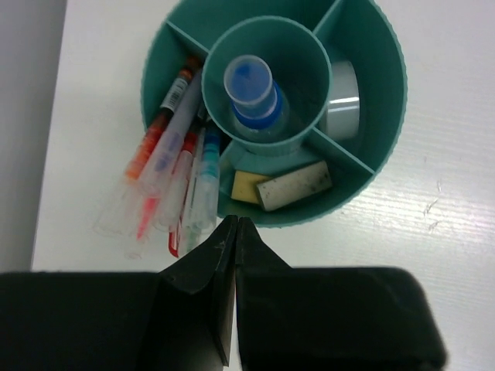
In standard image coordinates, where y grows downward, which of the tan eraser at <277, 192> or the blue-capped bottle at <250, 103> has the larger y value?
The tan eraser
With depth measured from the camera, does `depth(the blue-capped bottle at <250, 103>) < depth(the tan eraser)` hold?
Yes
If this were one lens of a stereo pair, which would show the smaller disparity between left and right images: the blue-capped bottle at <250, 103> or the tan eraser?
The tan eraser
